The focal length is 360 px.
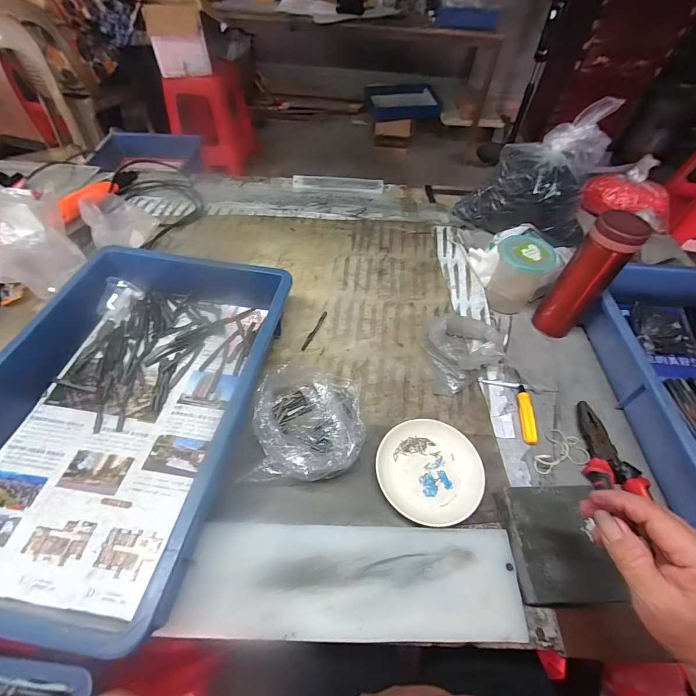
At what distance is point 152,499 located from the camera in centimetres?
38.0

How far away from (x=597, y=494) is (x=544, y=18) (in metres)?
2.65

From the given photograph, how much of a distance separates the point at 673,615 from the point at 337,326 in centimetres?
44.7

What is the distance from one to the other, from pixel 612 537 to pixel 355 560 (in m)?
0.23

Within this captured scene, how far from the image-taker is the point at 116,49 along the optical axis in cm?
163.9

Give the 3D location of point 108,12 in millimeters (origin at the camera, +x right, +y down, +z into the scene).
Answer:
(-1013, -1419, 1527)

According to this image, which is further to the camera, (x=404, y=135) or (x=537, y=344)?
(x=404, y=135)

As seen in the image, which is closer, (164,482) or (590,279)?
(164,482)

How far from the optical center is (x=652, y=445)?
438 mm

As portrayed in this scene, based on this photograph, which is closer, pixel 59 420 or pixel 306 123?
pixel 59 420

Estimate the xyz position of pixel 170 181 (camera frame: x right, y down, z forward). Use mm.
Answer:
(-381, -356, 773)

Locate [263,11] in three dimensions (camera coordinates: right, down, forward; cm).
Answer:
(-45.1, -180.7, 193.8)

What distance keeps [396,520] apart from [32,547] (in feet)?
1.19

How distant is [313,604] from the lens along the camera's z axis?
1.122 ft

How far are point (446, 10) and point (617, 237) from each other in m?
2.15

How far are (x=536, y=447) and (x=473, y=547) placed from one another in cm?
16.0

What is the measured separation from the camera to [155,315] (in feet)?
1.76

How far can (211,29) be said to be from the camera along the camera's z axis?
159.6 centimetres

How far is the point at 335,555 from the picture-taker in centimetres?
37.1

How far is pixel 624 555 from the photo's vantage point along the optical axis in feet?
0.81

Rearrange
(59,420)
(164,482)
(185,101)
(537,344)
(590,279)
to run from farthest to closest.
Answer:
1. (185,101)
2. (537,344)
3. (590,279)
4. (59,420)
5. (164,482)

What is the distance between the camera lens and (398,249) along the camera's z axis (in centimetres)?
68.5

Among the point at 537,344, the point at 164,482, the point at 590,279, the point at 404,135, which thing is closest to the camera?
the point at 164,482
